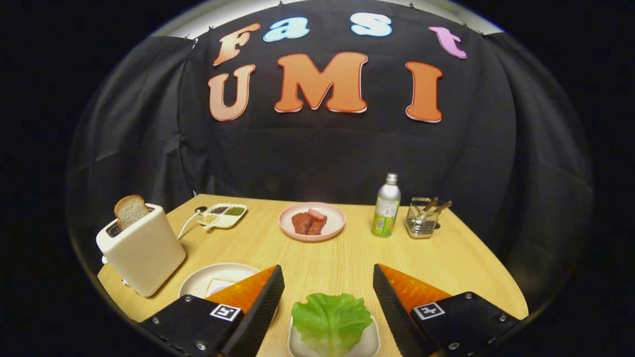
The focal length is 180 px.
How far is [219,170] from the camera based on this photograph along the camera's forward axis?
896 mm

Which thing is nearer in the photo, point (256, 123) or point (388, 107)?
point (388, 107)

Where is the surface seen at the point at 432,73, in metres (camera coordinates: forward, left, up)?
(0.515, -0.456, 0.520)

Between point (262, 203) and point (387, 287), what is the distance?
664 millimetres

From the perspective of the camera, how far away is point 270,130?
29.18 inches

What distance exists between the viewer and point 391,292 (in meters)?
0.08

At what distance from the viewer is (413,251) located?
374mm

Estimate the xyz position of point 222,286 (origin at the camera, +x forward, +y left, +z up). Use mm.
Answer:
(246, 183, -222)

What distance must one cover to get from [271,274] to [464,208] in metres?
0.90

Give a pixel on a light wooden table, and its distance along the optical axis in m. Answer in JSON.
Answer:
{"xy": [458, 258], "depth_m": 0.308}

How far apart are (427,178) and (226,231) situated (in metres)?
0.78

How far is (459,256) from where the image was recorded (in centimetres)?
31.7

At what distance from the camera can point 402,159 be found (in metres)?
0.66

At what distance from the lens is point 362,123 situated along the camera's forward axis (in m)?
0.65

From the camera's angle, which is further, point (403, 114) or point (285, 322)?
point (403, 114)

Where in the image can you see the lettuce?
(331, 320)

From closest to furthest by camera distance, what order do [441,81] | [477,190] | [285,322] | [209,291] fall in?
[285,322] → [209,291] → [441,81] → [477,190]

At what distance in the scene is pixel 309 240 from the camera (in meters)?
0.45

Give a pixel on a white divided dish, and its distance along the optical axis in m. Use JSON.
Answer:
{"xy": [224, 214], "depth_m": 0.569}

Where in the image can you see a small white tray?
[365,351]

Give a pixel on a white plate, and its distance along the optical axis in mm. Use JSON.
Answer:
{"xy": [205, 279], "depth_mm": 266}

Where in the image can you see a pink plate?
[333, 228]

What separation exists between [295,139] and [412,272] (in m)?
0.66
